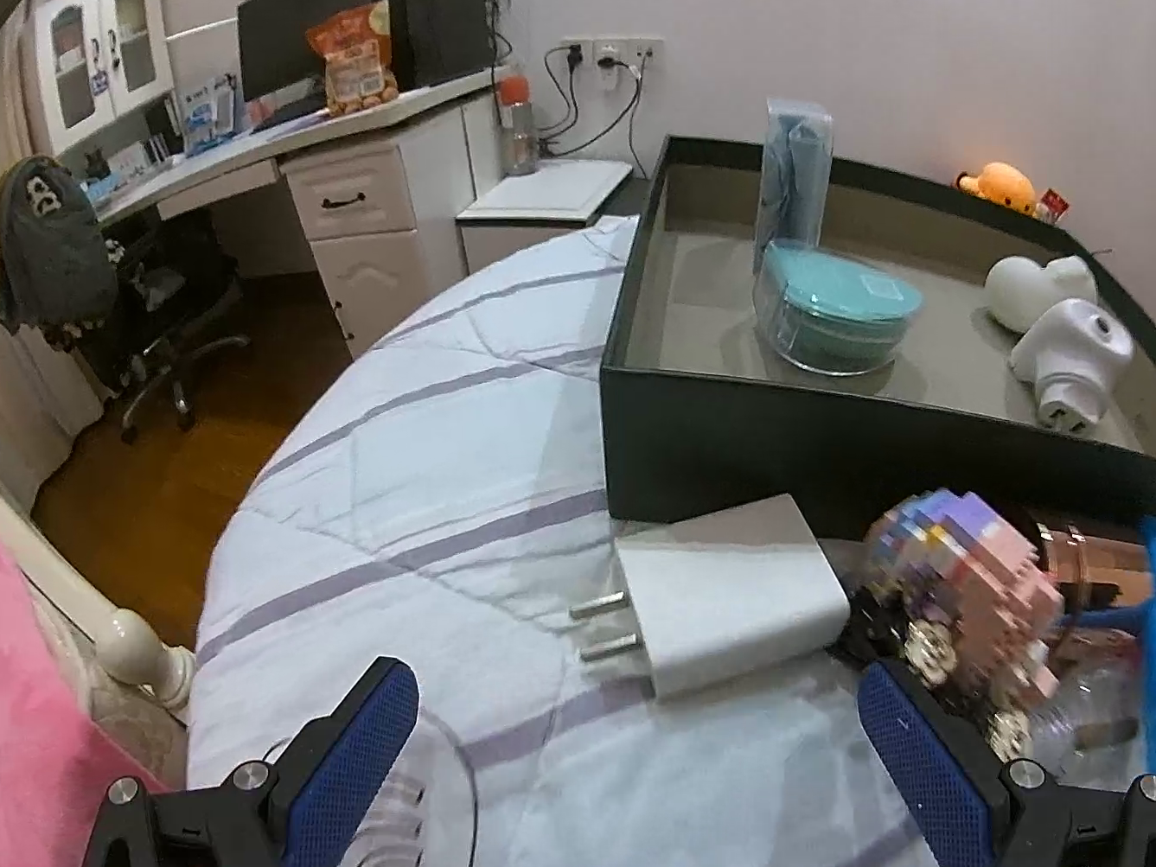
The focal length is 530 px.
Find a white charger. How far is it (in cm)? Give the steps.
Location: (730, 592)
Edges: (683, 521), (727, 677)
Span in pixels = sqrt((727 - 683)**2 + (677 - 521)**2) = 162 px
Real span ~ 4.0 cm
Depth = focal length * real span / span in pixels = 530 * 4.0 / 162 = 13.1 cm
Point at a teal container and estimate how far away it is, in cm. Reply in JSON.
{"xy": [835, 315], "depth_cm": 17.3}
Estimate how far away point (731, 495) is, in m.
0.14
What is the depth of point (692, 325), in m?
0.22
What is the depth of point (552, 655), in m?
0.13
